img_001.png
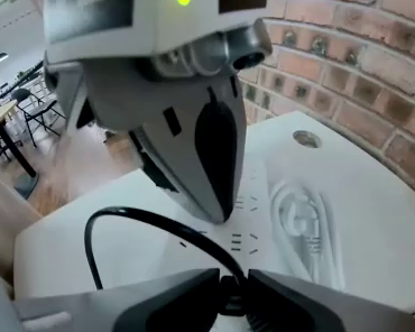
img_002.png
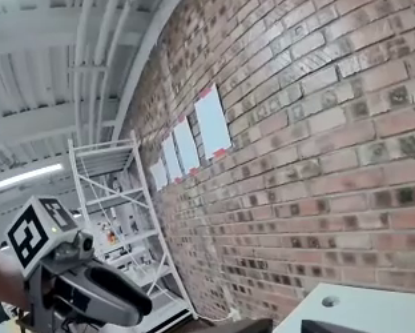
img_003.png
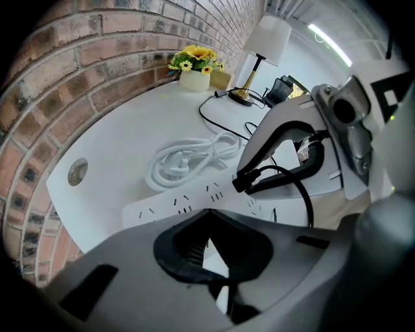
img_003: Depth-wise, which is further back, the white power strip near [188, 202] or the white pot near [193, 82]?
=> The white pot is further away.
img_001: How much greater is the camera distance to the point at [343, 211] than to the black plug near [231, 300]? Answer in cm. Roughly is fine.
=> 10 centimetres more distance.
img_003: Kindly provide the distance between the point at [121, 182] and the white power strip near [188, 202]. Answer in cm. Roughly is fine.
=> Estimated: 12 centimetres.
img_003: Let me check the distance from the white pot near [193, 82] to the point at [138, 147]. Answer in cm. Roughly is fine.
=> My estimate is 33 centimetres.
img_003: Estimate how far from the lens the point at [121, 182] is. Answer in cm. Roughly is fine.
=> It's 12 centimetres away.
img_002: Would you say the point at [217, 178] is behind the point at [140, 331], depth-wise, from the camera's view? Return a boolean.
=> false
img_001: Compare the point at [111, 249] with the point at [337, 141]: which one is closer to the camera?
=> The point at [111, 249] sits closer.
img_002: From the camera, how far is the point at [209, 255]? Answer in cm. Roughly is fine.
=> Its depth is about 125 centimetres.
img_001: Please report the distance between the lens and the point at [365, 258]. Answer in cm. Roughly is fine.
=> It's about 12 centimetres away.
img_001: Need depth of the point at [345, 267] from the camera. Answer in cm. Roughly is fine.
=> Roughly 12 centimetres.
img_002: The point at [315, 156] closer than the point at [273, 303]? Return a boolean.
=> true
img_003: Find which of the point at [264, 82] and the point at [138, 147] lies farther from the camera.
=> Farther: the point at [264, 82]
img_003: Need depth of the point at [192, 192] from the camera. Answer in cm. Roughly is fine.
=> About 12 centimetres.
